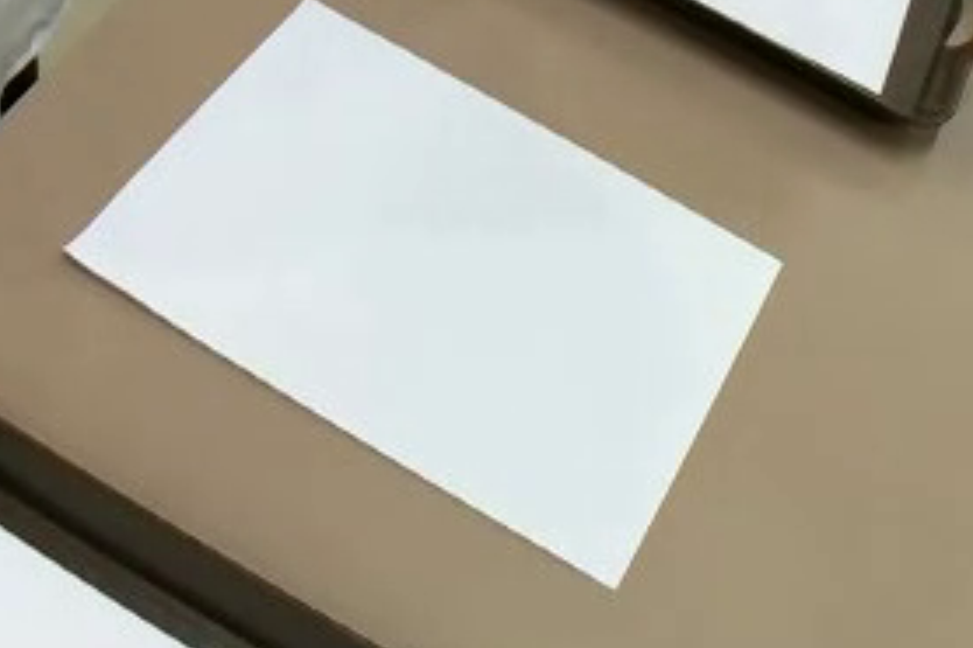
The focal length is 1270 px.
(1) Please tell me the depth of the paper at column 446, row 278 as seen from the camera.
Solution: About 60.4 cm.
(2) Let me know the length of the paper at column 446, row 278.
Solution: Probably 29.3 cm.
